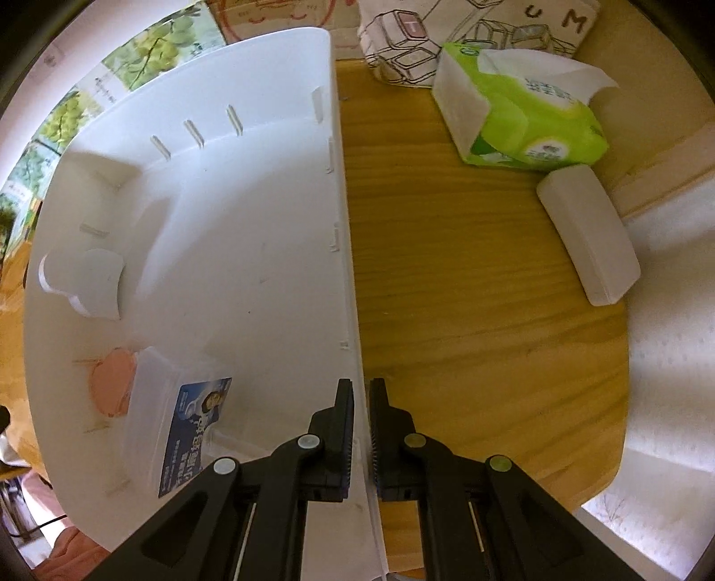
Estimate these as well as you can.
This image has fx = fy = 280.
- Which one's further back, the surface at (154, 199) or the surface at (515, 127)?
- the surface at (154, 199)
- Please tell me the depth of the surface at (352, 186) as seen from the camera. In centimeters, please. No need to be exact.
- around 19 centimetres
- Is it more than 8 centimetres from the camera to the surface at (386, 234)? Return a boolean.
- true
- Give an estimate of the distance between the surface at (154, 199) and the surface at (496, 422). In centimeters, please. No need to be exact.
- around 32 centimetres
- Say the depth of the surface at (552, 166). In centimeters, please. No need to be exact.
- around 18 centimetres
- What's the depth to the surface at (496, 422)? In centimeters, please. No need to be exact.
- around 17 centimetres
